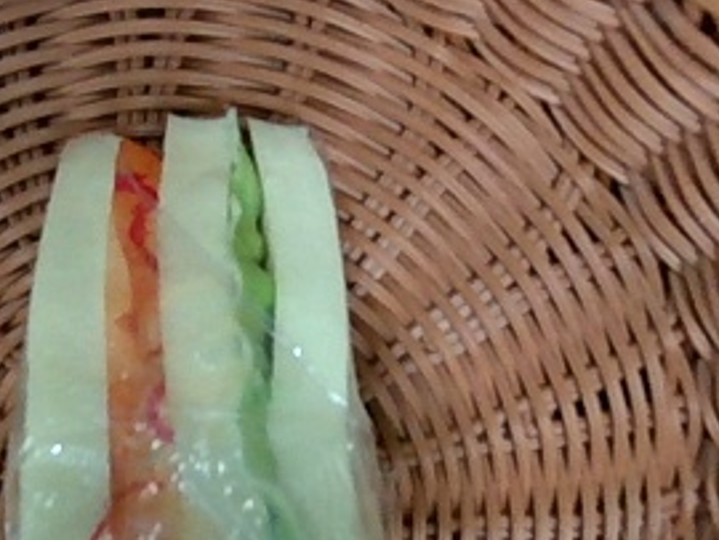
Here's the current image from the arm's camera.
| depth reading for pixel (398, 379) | 20.6 centimeters. |
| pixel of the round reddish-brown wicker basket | (675, 317) |
